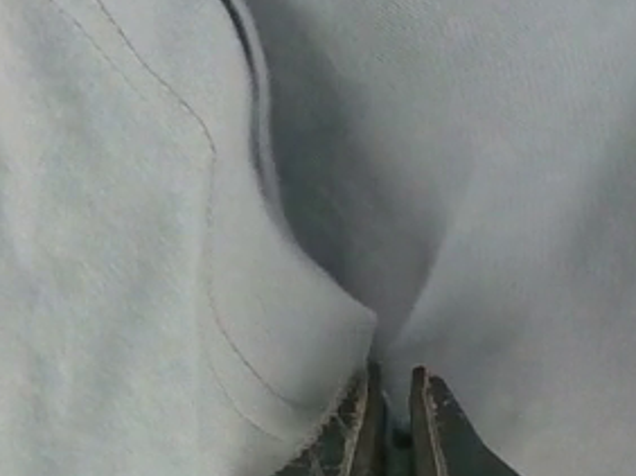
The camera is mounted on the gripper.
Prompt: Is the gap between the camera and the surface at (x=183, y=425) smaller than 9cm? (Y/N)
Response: N

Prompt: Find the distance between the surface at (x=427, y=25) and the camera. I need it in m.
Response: 0.146m

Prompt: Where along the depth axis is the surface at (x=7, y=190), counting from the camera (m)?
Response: 0.176m

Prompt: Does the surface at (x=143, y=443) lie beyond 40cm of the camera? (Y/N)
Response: N

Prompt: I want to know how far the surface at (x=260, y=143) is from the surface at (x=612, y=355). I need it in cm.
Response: 7.1cm

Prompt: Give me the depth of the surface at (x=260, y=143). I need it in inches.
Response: 6.1in

